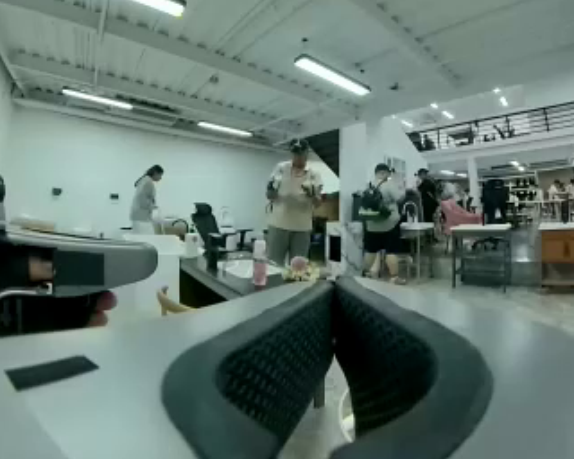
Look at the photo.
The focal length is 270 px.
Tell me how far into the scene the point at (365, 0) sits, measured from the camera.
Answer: 163.0 cm.
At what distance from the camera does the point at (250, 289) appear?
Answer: 112.9 cm.
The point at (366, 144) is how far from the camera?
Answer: 440.0 cm.
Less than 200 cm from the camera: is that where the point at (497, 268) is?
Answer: Nope.
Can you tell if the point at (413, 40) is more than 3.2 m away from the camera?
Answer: Nope.
